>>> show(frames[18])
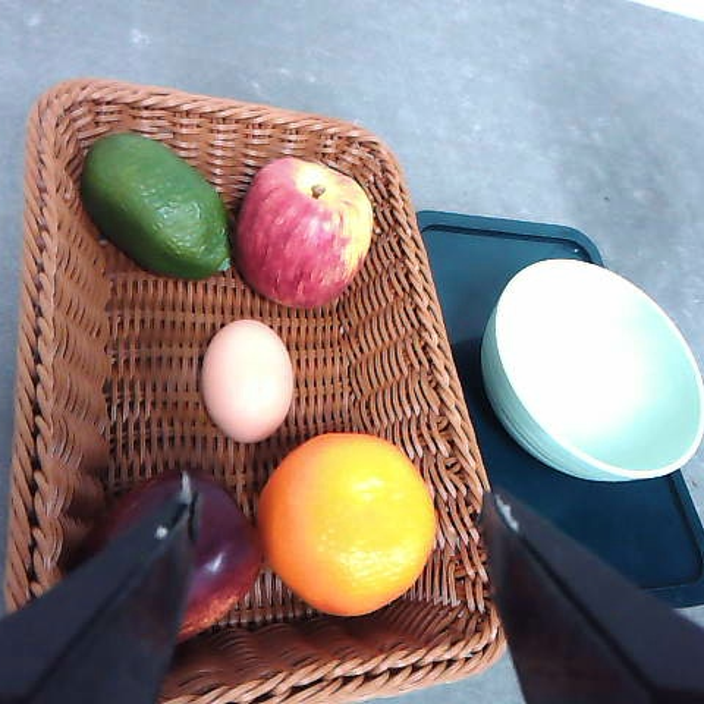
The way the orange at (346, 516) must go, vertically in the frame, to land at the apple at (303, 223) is up.
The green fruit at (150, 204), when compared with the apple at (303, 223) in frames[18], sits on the left.
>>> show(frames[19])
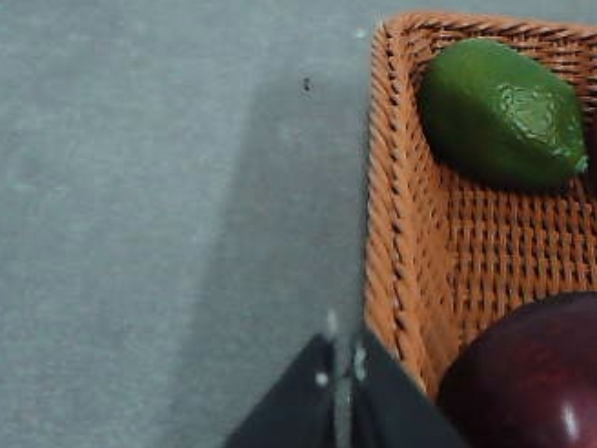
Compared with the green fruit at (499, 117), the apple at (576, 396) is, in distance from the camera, closer.
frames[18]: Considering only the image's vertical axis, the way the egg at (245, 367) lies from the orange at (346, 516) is up.
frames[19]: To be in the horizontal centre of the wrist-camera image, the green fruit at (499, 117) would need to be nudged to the left.
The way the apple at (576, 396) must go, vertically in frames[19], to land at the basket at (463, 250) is up.
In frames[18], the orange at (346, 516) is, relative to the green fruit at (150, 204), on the right.
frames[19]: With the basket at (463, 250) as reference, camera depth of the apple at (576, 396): closer.
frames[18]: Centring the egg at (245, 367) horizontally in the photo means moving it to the right.
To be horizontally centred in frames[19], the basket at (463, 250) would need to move left.
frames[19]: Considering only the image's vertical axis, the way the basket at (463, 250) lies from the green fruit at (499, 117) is down.
